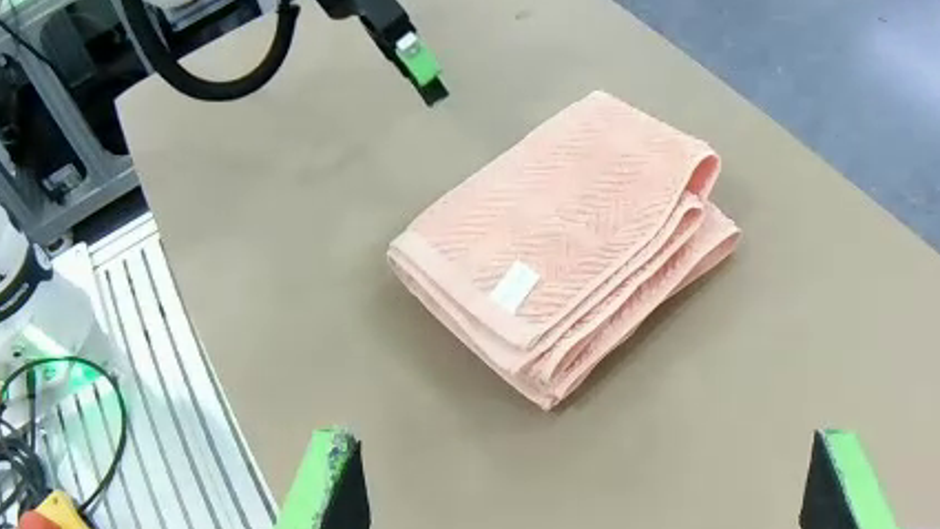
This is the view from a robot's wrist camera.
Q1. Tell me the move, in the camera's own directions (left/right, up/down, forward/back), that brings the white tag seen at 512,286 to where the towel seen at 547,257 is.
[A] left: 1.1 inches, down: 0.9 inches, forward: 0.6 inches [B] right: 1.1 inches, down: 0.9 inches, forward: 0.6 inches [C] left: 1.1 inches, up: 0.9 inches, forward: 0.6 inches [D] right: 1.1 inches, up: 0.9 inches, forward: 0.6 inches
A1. [D]

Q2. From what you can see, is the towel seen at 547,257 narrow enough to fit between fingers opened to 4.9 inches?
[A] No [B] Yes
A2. [A]

